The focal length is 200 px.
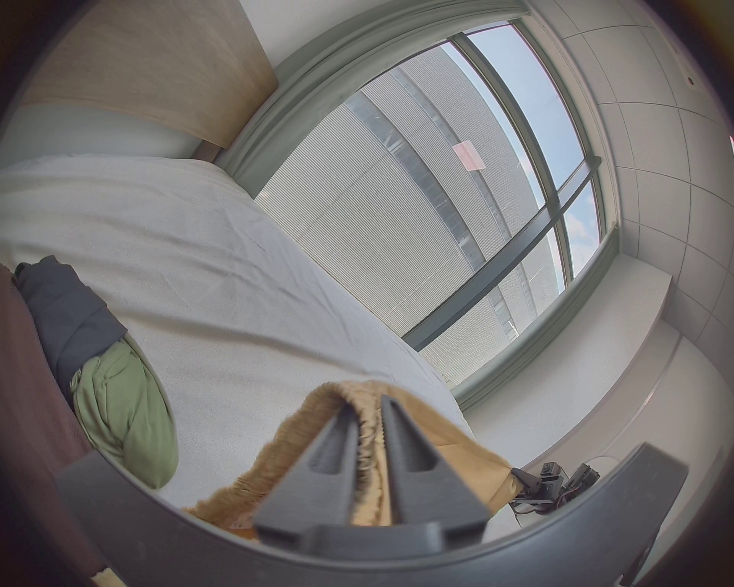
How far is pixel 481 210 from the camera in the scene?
44.40 inches

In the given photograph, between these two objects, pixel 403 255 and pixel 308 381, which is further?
pixel 403 255

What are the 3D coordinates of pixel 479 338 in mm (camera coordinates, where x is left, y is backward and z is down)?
(-916, -1449, 364)

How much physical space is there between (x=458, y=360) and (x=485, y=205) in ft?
3.925

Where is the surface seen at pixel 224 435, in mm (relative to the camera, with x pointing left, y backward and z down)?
(164, -170, 166)

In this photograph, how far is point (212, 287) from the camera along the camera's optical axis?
0.306m

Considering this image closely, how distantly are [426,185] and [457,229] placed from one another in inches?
13.93

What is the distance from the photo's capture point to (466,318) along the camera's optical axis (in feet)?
4.367

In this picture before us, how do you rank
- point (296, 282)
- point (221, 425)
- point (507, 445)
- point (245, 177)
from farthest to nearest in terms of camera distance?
point (507, 445) > point (245, 177) > point (296, 282) > point (221, 425)

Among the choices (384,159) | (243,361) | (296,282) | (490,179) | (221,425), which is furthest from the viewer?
(490,179)

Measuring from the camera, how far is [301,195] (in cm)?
92.2

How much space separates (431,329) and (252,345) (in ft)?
4.029

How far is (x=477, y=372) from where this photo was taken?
5.032 ft

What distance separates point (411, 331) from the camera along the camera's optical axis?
1429 millimetres

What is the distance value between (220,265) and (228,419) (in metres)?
0.309

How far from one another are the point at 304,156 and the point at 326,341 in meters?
0.897

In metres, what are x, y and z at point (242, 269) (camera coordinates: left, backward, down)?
(0.288, -0.420, -0.056)

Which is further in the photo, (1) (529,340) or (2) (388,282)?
(1) (529,340)

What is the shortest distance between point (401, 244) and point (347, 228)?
1.073 feet

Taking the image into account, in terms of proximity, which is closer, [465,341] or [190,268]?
[190,268]

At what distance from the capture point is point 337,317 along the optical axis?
27.40 inches

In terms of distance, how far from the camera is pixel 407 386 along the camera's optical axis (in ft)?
2.381

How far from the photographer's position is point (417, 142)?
90.4cm
